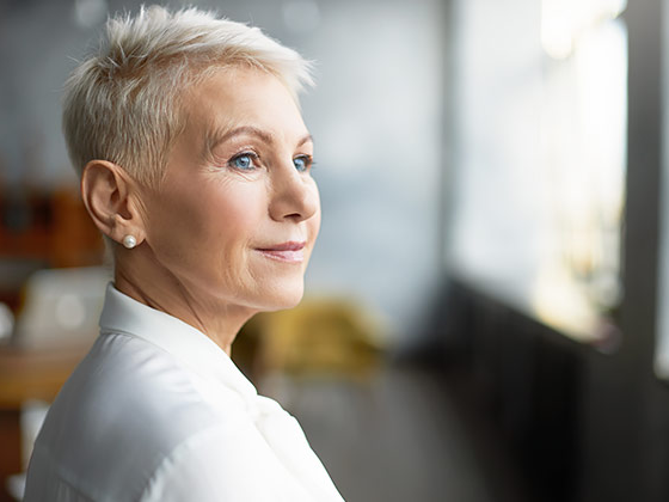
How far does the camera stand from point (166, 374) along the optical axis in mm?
614

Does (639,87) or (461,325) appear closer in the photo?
(639,87)

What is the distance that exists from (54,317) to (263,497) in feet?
9.68

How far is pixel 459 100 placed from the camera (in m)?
6.71

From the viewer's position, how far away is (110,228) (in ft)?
2.32

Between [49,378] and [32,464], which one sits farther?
[49,378]

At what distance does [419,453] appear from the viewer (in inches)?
172

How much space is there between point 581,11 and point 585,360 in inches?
91.0

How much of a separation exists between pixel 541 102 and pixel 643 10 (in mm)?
3143

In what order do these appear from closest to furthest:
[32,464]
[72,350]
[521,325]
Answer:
[32,464] → [72,350] → [521,325]

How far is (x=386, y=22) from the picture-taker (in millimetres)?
7146

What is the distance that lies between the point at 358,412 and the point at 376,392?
1.96 ft

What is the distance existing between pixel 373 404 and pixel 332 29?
3887mm

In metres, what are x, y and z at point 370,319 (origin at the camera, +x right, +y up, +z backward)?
(0.29, -0.55, -5.66)

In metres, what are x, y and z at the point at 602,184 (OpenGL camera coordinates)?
(1.52, 0.38, -4.00)

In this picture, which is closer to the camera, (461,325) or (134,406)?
(134,406)

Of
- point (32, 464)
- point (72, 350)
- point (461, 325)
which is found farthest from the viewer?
point (461, 325)

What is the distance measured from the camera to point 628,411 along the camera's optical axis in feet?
8.64

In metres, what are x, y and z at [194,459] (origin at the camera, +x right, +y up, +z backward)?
(-0.11, -0.16, -0.54)

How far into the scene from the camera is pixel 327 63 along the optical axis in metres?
7.10

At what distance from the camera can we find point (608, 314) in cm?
370

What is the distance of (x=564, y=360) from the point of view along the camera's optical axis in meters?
3.58

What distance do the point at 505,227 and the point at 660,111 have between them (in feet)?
12.5
